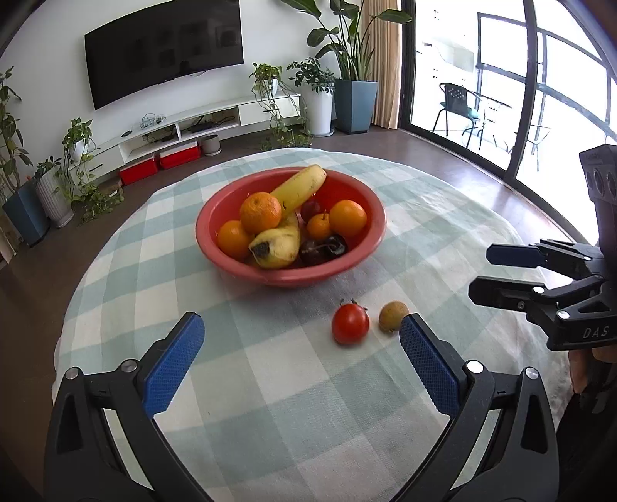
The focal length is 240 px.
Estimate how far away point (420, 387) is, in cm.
15.0
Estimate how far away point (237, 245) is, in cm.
21.4
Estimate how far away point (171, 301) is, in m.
0.218
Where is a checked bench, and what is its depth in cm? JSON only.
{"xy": [269, 386], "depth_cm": 16.1}
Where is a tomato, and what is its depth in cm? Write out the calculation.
Position in the image: (350, 322)
Edges: (331, 323), (370, 323)
Apparent size = 370 − 331 = 39 px
True size ≈ 3.1 cm
Distance from the camera = focal length × true size ÷ apparent size = 240 × 3.1 ÷ 39 = 19.1 cm
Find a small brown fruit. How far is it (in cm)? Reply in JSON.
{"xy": [393, 316], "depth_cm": 18.3}
